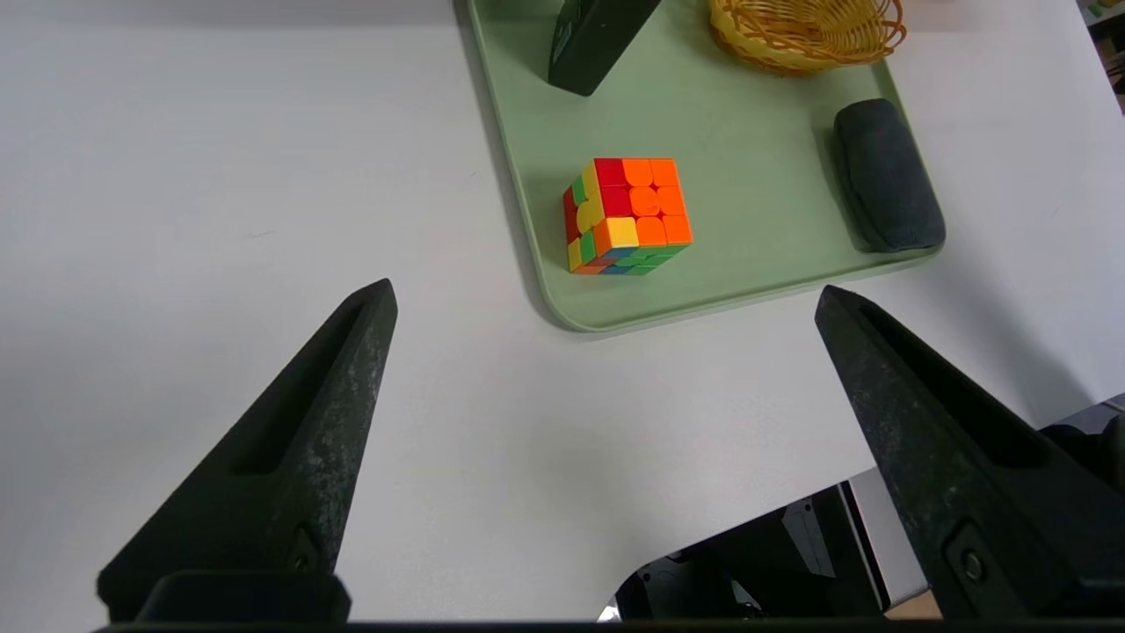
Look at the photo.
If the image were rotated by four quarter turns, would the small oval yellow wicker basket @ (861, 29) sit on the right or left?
right

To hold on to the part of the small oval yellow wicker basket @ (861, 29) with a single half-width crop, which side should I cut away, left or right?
left

